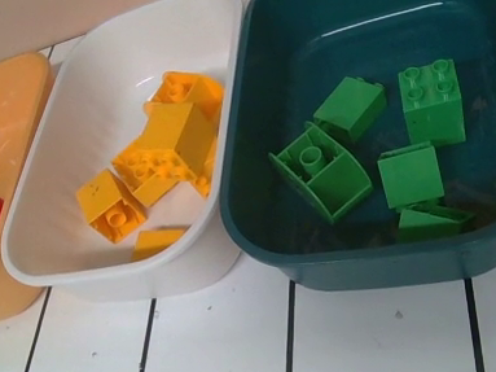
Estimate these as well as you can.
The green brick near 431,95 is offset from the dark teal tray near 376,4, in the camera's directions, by 1cm right, 9cm down and 9cm back.
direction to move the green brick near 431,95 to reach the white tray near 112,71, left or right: left
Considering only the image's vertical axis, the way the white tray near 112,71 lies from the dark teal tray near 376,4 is down.
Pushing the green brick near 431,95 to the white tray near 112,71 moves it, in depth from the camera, farther
